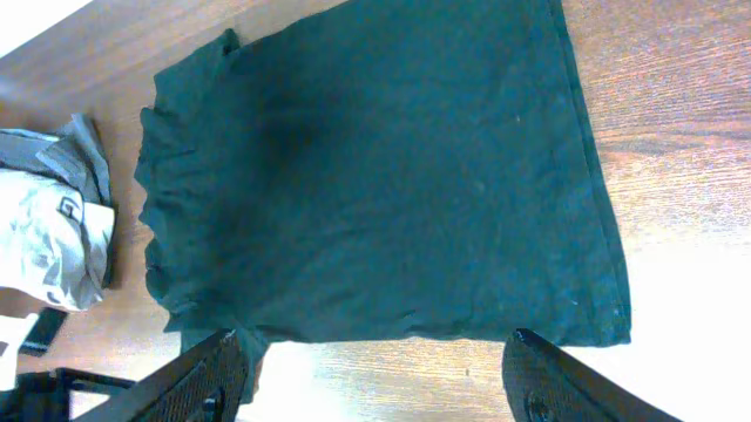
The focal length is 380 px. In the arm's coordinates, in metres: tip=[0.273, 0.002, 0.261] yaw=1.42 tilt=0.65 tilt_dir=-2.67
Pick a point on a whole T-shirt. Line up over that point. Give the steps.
Whole T-shirt: pixel (387, 176)
Going straight down, the gripper lands at: (496, 272)
Offset right in the image ≈ -0.104 m
Offset up in the image ≈ 0.093 m
Image right, in the arm's axes = (cos(yaw), sin(yaw)) = (cos(1.42), sin(1.42)) = (0.150, 0.989)
Image up, in the arm's axes = (-sin(yaw), cos(yaw)) = (-0.989, 0.150)
Move = offset right × image right + offset up × image up = -0.104 × (0.150, 0.989) + 0.093 × (-0.989, 0.150) = (-0.108, -0.089) m
Target = tip + move = (0.273, 0.002) + (-0.108, -0.089) = (0.165, -0.087) m
Distance to move = √((-0.108)² + (-0.089)²) = 0.140 m
Lined up to begin with (within 0.02 m)? 0.140 ≥ 0.02, so no
